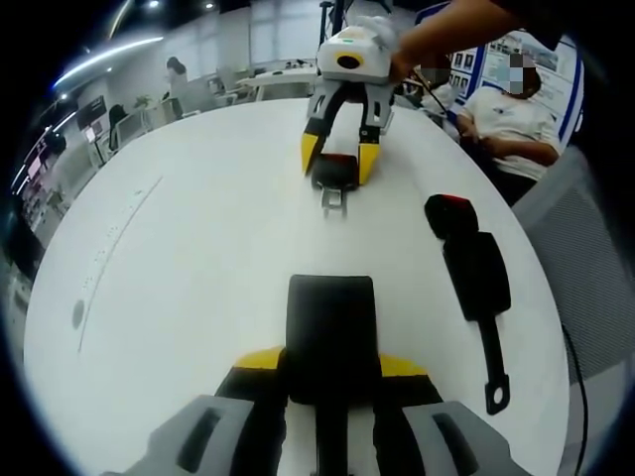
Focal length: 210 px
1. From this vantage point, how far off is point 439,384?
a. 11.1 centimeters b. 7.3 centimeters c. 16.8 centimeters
a
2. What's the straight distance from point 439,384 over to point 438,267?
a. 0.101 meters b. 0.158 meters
a
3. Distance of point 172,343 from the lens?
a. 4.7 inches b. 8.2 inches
a
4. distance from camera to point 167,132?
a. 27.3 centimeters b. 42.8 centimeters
b
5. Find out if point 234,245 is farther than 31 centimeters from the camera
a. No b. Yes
a
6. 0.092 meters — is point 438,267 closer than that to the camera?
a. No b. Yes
a
